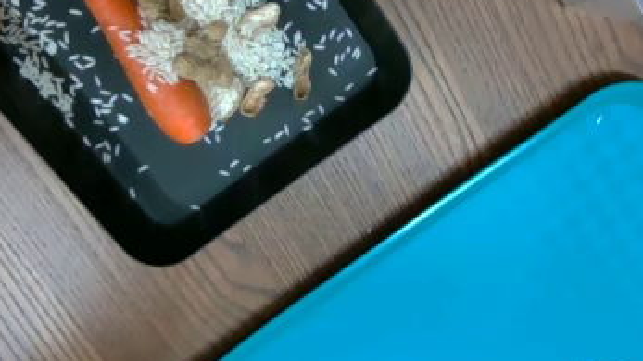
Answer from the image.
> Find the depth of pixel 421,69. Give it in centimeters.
36.1 centimeters
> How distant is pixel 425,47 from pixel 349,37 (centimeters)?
4.7 centimeters
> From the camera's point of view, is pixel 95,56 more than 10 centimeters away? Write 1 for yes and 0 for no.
1
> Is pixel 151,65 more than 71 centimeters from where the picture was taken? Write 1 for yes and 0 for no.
0
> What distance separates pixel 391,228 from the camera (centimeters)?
38.8 centimeters
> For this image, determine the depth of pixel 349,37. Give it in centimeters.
34.6 centimeters
